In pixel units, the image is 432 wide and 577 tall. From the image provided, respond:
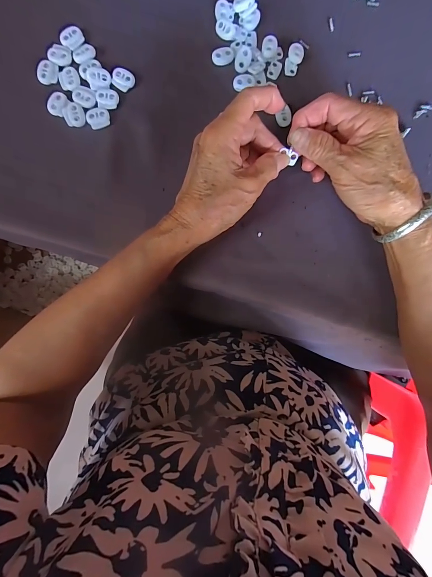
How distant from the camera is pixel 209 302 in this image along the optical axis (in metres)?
0.38

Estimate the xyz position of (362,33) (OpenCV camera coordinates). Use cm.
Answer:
(15.4, -26.9, 30.4)

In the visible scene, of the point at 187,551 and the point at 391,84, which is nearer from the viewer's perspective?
the point at 187,551

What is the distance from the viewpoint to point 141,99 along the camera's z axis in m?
0.29

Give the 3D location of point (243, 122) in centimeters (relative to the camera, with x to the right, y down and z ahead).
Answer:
(2.2, -13.2, 22.9)

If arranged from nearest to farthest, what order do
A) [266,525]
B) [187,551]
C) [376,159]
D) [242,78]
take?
[187,551] → [266,525] → [376,159] → [242,78]

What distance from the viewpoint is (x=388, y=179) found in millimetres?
224

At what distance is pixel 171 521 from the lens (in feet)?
0.54

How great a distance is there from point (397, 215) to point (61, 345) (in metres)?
0.29

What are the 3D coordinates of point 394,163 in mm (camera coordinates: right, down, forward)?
(138, -97, 223)

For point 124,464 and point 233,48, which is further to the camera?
point 233,48

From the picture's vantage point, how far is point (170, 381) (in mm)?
307

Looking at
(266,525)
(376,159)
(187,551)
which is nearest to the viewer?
(187,551)

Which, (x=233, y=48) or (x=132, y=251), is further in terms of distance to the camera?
(x=233, y=48)

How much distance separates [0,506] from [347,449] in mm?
293

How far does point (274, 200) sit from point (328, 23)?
196mm

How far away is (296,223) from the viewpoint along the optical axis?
29.6 centimetres

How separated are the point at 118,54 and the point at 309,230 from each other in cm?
26.1

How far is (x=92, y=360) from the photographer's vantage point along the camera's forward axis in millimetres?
264

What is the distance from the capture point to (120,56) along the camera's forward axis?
0.29 meters

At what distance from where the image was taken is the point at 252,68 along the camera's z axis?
294mm

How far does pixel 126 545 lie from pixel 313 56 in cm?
43.3

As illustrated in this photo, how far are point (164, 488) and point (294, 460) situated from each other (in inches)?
3.83
